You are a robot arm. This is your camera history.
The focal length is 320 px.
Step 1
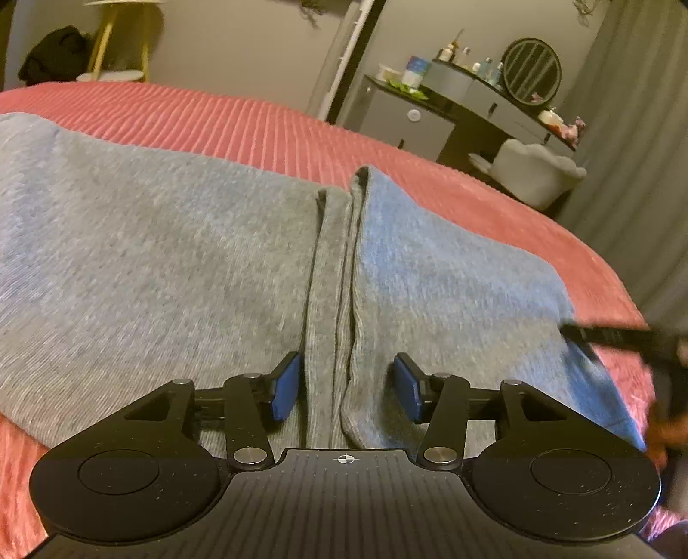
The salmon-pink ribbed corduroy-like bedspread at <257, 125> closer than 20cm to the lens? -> no
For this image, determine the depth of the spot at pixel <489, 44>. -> 138.1cm
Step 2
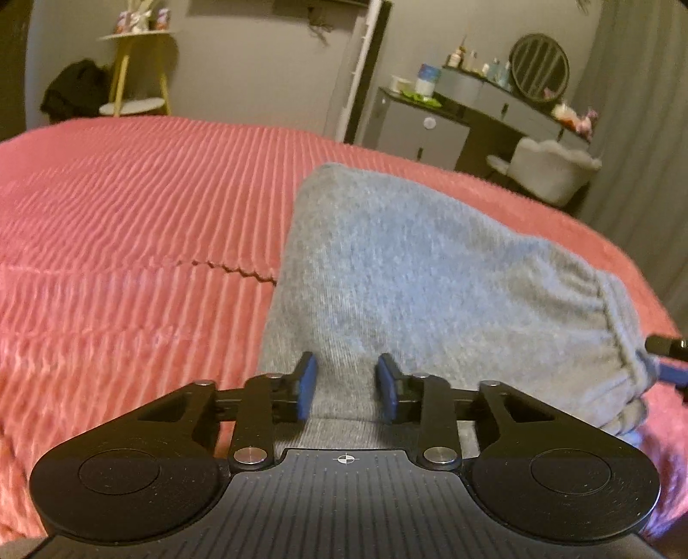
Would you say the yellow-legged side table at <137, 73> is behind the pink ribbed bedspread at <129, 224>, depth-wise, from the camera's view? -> yes
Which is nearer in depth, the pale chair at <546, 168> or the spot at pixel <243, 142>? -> the spot at pixel <243, 142>
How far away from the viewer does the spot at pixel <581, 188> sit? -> 152.7cm
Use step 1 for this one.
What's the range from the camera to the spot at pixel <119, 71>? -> 118.3cm
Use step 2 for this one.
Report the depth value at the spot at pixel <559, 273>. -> 25.6cm
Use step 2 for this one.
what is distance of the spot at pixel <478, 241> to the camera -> 25.8cm
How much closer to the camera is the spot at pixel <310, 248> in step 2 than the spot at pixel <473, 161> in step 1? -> 132.5cm
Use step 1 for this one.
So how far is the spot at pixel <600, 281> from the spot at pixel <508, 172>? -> 101.3cm
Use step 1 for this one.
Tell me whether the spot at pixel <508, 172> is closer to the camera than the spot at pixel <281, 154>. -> no
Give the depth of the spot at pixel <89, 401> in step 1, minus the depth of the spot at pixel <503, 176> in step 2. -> -145.8cm
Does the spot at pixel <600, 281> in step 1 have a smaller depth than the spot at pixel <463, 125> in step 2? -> yes
